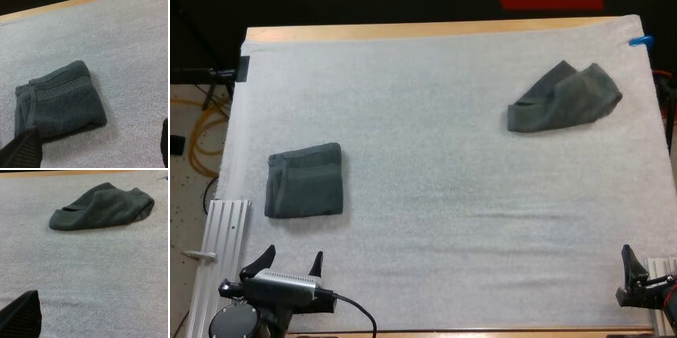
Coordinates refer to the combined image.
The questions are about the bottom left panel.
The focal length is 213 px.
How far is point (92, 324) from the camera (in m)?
0.362
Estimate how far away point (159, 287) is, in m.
0.389
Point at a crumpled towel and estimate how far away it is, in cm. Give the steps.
Position in the image: (101, 206)
Endpoints: (54, 212), (152, 198)
Apparent span = √((152 - 54)² + (212 - 198)²) = 99 px
True span ≈ 25.0 cm
Depth = focal length · true span / apparent span = 213 · 25.0 / 99 = 53.8 cm
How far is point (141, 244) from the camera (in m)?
0.465
